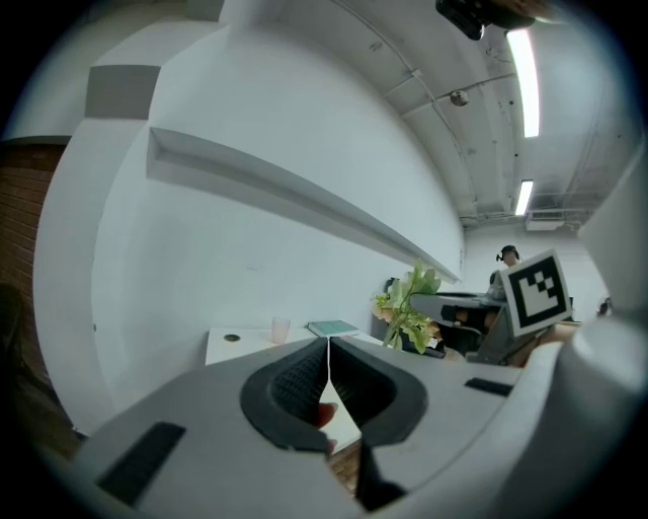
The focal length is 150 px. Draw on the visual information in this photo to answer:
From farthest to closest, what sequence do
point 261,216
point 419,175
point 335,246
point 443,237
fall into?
point 443,237 → point 419,175 → point 335,246 → point 261,216

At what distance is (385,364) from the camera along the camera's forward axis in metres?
0.07

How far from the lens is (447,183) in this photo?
2515 millimetres

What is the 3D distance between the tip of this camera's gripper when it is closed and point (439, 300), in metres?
0.14

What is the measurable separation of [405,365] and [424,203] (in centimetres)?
207.0

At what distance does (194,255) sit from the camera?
54.3 cm

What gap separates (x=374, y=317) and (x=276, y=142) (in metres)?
1.39

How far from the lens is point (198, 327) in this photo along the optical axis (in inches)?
21.10

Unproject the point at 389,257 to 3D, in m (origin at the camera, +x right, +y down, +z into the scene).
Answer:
(0.600, -0.008, 1.375)

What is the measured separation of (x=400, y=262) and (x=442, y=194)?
2043 millimetres

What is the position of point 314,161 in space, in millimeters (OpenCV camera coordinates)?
(-57, -502, 710)

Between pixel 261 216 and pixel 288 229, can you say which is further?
pixel 288 229

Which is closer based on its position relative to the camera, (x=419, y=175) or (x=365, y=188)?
(x=365, y=188)

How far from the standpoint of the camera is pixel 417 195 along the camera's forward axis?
1488 mm

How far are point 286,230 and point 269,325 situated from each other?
1.676 feet

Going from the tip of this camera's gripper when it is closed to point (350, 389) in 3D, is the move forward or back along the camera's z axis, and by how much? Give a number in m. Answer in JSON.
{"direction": "back", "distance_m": 0.032}

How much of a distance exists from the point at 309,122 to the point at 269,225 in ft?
2.07

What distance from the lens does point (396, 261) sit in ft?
4.78

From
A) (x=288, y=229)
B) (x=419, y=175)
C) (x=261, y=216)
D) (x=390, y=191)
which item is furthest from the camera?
(x=419, y=175)

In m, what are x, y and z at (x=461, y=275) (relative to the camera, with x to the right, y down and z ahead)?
(3.745, 0.453, 3.397)

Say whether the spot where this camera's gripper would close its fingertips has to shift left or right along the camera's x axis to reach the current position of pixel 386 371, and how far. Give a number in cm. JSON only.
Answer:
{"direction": "right", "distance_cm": 2.2}

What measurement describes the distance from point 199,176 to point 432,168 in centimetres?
303.2

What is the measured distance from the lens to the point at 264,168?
622mm

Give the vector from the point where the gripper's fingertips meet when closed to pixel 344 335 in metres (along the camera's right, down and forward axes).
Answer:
(0.099, 0.370, 0.684)

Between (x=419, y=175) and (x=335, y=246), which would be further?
(x=419, y=175)

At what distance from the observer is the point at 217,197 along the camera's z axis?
23.30 inches

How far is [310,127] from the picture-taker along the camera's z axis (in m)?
0.69
